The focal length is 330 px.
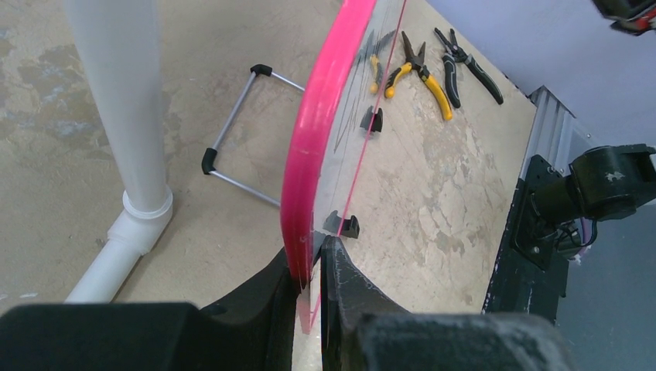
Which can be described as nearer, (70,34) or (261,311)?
(261,311)

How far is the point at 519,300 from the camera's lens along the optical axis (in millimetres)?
439

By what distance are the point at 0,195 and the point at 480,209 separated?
51.9cm

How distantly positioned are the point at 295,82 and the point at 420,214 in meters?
0.23

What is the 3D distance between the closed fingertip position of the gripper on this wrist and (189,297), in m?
0.19

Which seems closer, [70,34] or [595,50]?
[70,34]

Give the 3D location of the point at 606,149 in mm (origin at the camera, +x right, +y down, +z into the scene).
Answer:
(345, -49, 415)

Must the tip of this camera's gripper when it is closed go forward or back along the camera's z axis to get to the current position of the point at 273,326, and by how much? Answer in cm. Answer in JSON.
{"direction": "back", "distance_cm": 9.4}

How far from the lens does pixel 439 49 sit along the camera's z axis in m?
0.57

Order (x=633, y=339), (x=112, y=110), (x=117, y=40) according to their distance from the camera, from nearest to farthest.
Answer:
1. (x=117, y=40)
2. (x=112, y=110)
3. (x=633, y=339)

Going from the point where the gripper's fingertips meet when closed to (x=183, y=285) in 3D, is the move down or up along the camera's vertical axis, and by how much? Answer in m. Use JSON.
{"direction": "down", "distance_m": 0.059}

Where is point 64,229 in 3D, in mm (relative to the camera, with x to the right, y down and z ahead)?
(-213, 33, 260)

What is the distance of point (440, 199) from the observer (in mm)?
450

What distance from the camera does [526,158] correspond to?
0.56 m

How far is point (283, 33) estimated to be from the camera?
1.417ft

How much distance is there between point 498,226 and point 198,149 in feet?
1.36

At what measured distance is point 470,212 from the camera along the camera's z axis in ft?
1.53

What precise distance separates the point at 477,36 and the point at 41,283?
0.77 metres

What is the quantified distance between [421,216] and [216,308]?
38.1cm

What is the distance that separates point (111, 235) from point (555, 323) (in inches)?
21.09

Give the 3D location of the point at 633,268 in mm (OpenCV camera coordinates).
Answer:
(531, 142, 581)

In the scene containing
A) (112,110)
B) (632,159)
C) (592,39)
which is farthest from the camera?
(592,39)

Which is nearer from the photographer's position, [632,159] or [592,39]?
[632,159]

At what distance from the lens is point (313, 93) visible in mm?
63

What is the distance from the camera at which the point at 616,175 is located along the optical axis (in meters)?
0.40

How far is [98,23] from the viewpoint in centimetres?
10.5

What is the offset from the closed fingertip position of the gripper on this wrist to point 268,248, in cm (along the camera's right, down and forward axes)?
(-5.5, 3.5, 17.8)
